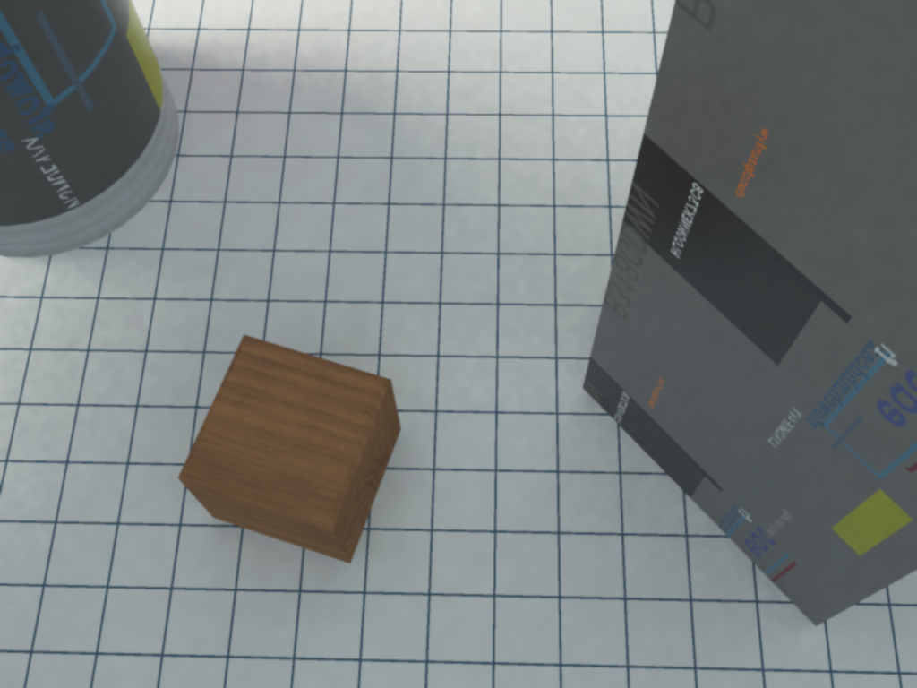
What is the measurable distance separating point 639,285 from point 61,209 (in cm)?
13.7

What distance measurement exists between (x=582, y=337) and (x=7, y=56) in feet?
0.436

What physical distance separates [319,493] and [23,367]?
9.0 centimetres

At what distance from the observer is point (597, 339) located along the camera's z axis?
20.9 centimetres

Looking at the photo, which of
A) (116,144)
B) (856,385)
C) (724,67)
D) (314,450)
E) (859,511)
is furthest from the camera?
(116,144)

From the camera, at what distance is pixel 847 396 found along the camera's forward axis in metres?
0.147

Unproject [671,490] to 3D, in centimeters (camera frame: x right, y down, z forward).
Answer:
(4.6, 3.2, 22.5)

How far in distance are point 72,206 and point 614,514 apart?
0.141 meters

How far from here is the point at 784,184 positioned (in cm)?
12.8

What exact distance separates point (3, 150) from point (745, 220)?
154 millimetres

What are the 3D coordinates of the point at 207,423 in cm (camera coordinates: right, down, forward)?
(-4.8, 1.5, 20.0)

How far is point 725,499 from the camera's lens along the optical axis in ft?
0.682

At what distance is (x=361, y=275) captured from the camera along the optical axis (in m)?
0.248

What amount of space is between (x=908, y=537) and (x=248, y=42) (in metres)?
0.205

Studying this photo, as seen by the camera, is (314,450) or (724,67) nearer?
(724,67)

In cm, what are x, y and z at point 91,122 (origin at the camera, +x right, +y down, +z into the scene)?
(-7.9, -4.8, 22.4)

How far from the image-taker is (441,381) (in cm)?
23.7

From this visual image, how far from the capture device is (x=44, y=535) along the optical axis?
224mm

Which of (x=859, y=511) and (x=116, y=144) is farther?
(x=116, y=144)

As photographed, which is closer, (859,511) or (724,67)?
(724,67)

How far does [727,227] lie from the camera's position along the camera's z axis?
145 millimetres

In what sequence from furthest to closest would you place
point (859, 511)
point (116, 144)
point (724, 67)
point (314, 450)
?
1. point (116, 144)
2. point (314, 450)
3. point (859, 511)
4. point (724, 67)

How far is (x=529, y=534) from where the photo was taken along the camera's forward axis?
22.2 cm
